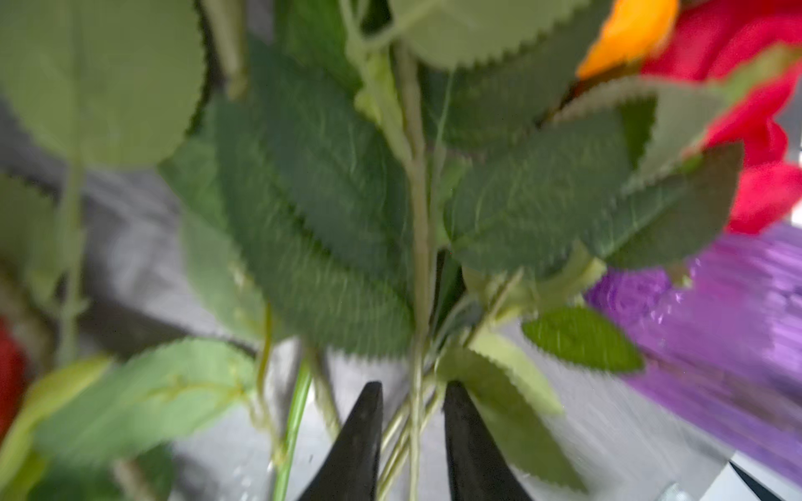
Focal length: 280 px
The end effector points straight at the green stem at pixel (305, 373) after shifting 0.037 m left and 0.003 m up.
The lateral correction needed for the purple vase at pixel (716, 335) is to the right.
The approach depth from the fingertips to the green stem at pixel (305, 373) is about 0.007 m.
The vertical component of the red rose at pixel (725, 30)'s offset from the gripper axis, in the wrist image, is 0.102 m up.
To reach the red rose at pixel (725, 30), the hand has to go right.
